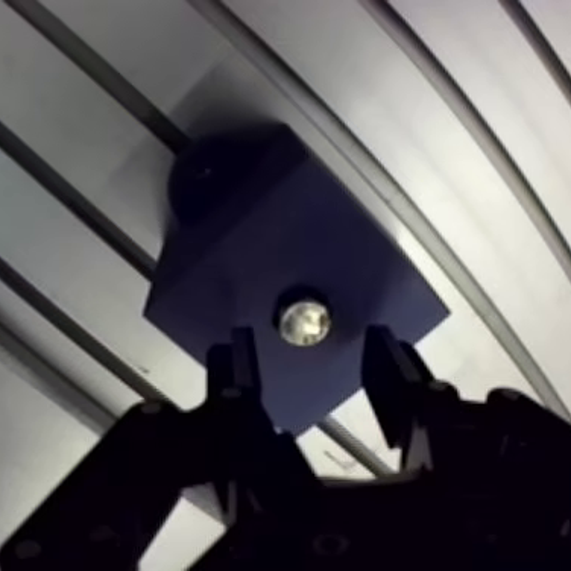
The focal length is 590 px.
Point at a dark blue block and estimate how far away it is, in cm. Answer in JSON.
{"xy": [236, 243], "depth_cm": 17.8}
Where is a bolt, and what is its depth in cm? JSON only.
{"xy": [304, 322], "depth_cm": 18.4}
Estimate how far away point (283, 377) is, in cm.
19.4
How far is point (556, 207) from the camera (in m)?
0.240
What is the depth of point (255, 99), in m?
0.227
